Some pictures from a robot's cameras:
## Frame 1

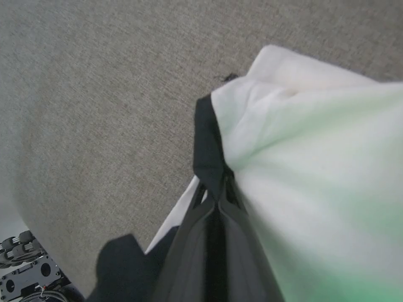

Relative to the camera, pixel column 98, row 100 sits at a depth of 134mm.
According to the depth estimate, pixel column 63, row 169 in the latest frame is 145mm from the camera.
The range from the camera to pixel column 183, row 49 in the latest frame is 117mm.
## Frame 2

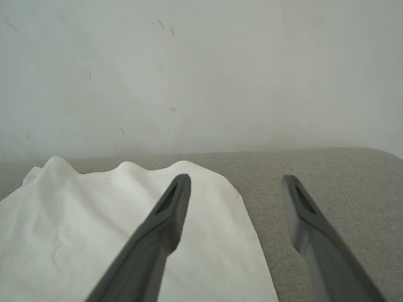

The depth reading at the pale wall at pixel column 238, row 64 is 462mm.
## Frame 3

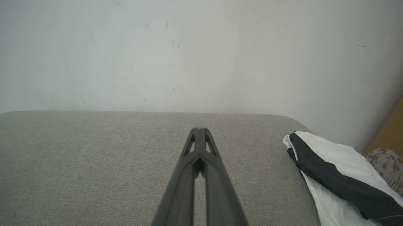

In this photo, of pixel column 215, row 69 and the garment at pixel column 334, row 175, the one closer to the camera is the garment at pixel column 334, row 175.
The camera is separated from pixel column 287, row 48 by 528mm.
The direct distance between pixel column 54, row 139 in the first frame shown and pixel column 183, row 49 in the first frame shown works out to 107mm.
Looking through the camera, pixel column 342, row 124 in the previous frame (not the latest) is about 505mm away.
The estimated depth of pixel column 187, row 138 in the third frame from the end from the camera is 116mm.
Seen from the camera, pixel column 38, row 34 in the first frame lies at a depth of 156mm.
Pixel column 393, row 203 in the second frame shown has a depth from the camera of 280mm.
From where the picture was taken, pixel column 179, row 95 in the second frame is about 513mm away.
